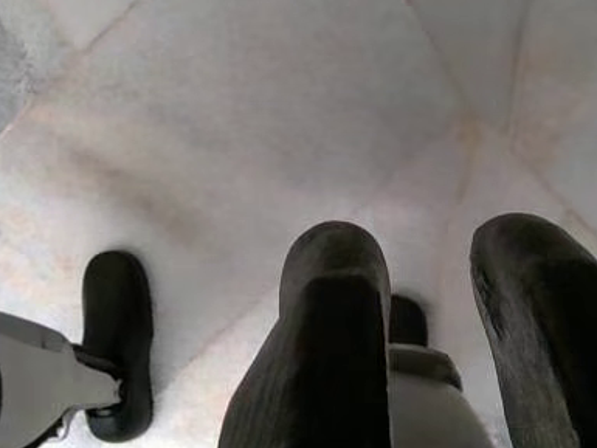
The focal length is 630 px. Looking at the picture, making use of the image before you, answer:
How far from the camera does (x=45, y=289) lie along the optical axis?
2.254 ft

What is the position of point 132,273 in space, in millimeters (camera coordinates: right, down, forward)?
(-169, 51, 660)

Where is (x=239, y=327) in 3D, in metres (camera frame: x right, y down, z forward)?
(-0.059, 0.107, 0.652)

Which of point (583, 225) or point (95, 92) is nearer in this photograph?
point (583, 225)

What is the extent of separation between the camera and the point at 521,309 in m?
0.07

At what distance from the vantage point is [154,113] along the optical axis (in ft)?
2.19

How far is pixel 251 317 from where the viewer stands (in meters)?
0.65

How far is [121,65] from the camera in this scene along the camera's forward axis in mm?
674

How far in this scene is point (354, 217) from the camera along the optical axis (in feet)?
2.08

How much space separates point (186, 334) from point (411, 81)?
1.141 ft

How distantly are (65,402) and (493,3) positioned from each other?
1.769 ft

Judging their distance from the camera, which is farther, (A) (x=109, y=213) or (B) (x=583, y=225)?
(A) (x=109, y=213)

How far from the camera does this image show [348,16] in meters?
0.64

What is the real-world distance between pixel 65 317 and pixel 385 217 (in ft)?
1.16

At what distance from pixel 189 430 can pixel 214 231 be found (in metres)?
0.21

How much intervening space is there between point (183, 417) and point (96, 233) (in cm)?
21.3

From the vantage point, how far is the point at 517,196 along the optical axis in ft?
2.01

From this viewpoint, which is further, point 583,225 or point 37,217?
point 37,217

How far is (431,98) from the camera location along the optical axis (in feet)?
2.05

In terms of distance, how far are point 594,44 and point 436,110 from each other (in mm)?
171

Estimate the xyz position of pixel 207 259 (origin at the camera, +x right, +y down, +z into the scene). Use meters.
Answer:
(-0.093, 0.037, 0.659)
